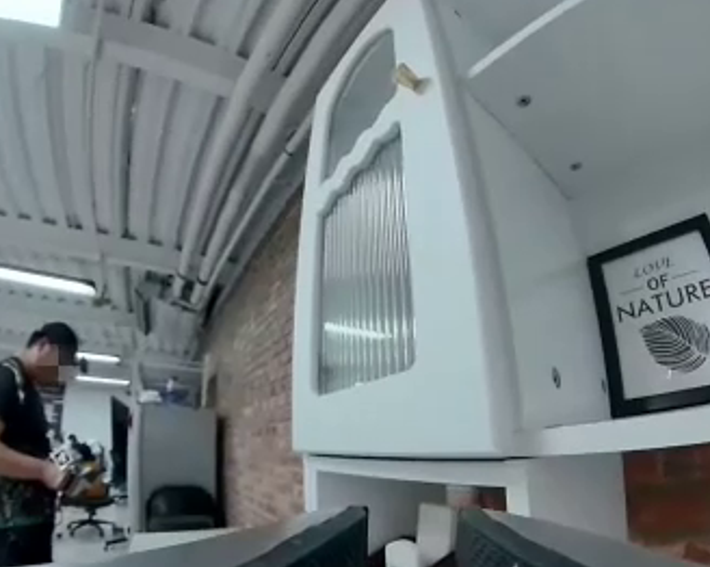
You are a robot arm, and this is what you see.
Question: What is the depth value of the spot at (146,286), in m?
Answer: Somewhere near 3.162 m.

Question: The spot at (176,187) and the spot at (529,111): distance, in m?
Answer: roughly 2.434 m

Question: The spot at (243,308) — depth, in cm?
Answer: Close to 218.2 cm.

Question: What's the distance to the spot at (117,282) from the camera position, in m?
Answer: About 3.270 m from the camera.

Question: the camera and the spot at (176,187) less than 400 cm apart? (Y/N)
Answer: Y

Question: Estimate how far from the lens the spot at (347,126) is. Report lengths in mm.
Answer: Close to 489 mm.

